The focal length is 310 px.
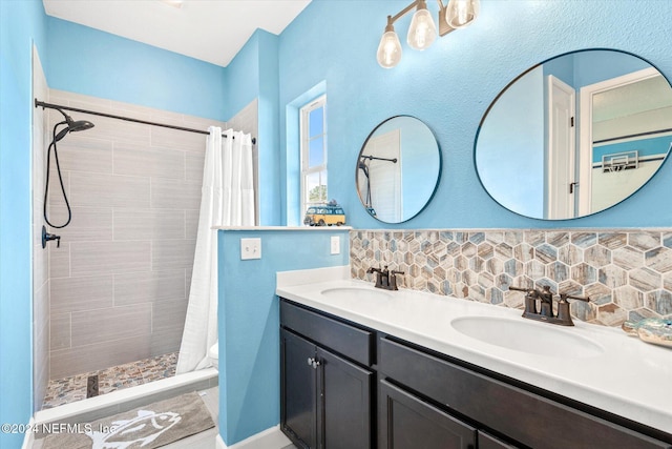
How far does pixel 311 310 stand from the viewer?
57.4 inches

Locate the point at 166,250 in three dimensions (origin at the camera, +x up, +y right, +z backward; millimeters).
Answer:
(-253, -1636, -2969)

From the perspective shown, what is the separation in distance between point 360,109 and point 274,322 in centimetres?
140

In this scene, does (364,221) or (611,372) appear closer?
(611,372)

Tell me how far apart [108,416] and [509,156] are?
2710mm

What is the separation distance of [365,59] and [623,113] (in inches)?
54.0

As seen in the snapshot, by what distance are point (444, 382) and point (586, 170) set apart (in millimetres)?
857

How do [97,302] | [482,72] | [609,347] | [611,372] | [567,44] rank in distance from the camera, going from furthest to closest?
[97,302]
[482,72]
[567,44]
[609,347]
[611,372]

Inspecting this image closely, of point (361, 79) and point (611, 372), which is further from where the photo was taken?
point (361, 79)

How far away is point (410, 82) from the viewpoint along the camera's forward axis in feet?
5.45

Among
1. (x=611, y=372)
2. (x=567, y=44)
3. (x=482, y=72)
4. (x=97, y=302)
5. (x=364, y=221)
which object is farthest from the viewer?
(x=97, y=302)

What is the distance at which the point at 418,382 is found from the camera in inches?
38.3

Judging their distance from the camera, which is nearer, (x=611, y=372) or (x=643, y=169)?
(x=611, y=372)

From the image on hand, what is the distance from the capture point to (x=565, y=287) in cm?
110

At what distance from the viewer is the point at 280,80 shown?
2.81 m

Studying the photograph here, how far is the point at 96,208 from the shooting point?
105 inches

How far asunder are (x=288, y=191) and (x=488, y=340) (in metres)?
2.05

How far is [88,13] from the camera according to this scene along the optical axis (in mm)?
2488

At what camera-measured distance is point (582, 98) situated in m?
1.08

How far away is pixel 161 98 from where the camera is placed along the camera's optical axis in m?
2.99

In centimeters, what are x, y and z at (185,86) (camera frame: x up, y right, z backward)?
(140, -153, -313)

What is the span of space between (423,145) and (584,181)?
2.34 feet

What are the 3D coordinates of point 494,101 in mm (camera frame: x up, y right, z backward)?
(518, 666, -1297)
